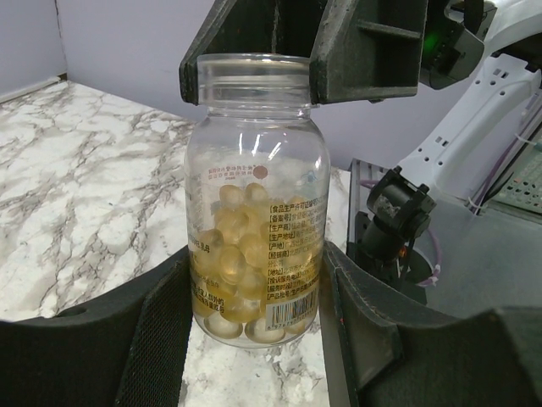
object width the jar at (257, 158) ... 4.6 centimeters
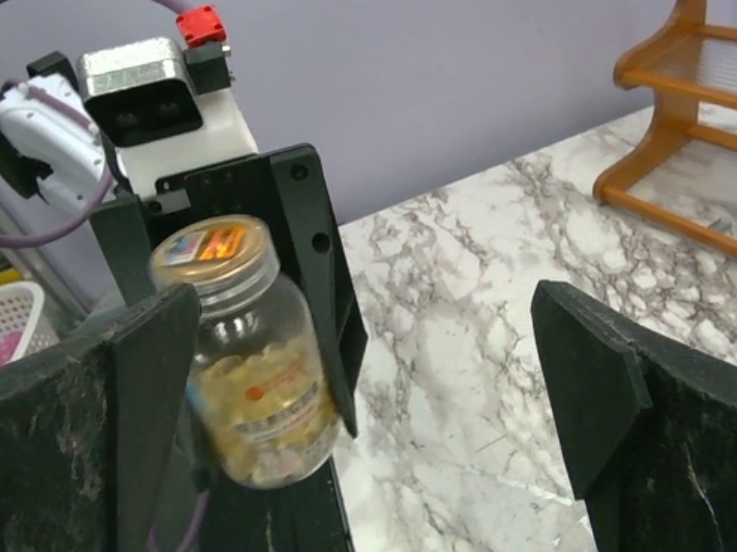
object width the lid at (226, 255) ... 3.7 centimeters
